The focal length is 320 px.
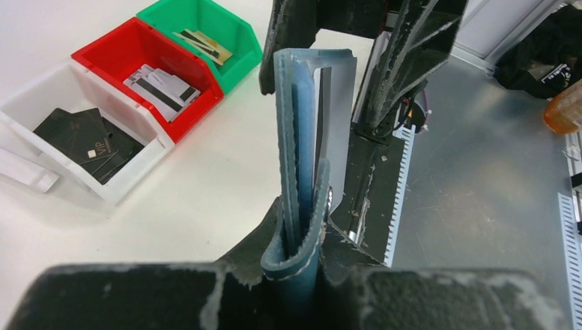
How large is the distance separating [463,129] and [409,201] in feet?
0.791

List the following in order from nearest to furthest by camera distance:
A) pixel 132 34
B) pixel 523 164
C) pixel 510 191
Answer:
pixel 132 34 → pixel 510 191 → pixel 523 164

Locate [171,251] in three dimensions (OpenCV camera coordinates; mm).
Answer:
(-162, 118, 445)

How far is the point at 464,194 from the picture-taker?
0.599 m

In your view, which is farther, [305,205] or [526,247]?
[526,247]

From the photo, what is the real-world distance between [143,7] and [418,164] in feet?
2.005

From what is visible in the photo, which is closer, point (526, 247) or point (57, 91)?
point (57, 91)

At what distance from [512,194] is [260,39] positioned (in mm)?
596

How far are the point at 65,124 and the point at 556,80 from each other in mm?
1001

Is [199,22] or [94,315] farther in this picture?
[199,22]

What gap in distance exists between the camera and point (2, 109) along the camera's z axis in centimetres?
40.7

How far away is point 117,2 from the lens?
0.621 metres

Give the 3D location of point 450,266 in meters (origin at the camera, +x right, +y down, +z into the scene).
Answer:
(0.264, 0.168, 0.525)

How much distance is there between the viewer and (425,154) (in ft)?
2.044

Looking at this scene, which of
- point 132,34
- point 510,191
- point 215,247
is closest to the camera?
point 215,247

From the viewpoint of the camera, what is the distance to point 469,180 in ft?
2.027

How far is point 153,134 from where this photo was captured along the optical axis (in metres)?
0.471

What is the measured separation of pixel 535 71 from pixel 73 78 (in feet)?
3.088

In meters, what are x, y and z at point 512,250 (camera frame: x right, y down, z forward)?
(0.400, 0.153, 0.567)

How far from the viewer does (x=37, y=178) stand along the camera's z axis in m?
0.427

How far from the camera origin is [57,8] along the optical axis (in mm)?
585

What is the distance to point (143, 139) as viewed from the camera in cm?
49.8

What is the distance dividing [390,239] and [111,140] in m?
0.453
